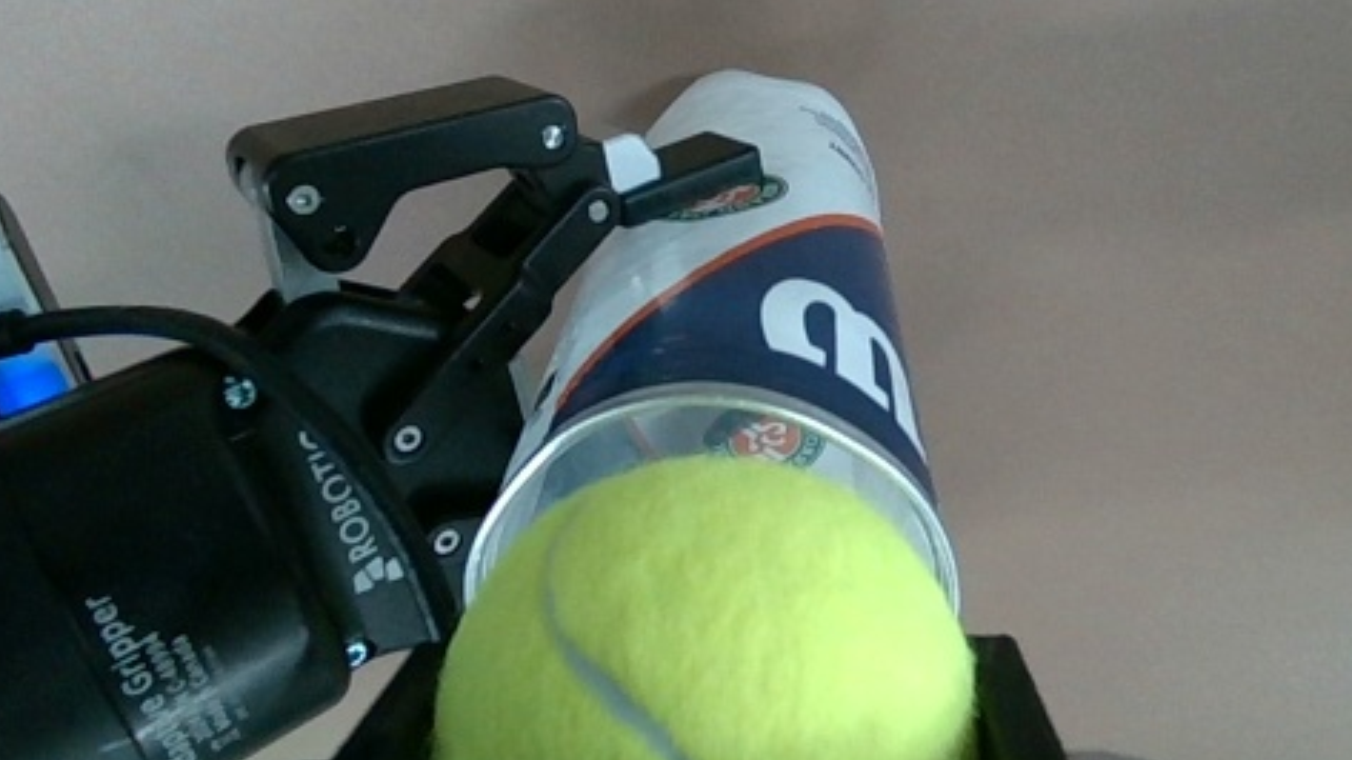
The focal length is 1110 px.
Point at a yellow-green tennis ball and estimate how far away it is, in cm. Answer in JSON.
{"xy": [704, 721], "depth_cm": 11.4}
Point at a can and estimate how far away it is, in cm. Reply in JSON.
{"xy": [730, 330], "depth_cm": 17.3}
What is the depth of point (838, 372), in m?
0.170
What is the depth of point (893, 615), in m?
0.127
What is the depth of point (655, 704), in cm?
11.5
